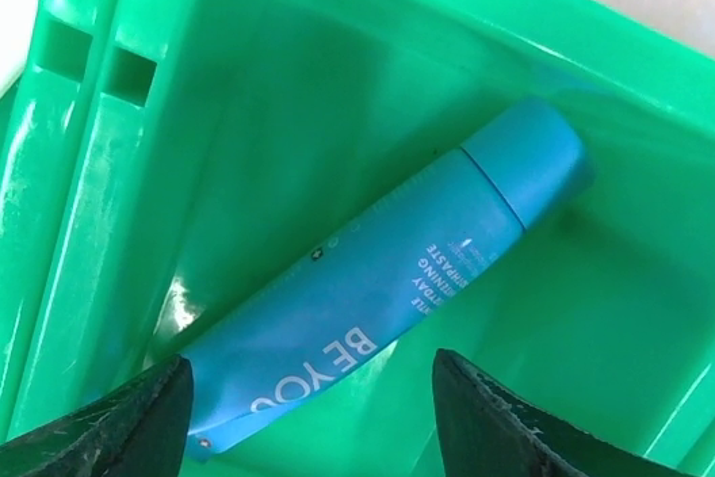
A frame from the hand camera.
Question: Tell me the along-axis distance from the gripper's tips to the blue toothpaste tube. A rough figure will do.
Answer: 1 centimeter.

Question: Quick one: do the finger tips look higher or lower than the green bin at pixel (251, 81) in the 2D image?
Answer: The finger tips are lower in the 2D image.

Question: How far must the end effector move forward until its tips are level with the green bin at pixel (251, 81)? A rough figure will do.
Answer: 6 centimeters.

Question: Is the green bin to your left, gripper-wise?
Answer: Yes.

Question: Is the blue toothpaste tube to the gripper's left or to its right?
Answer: Right.

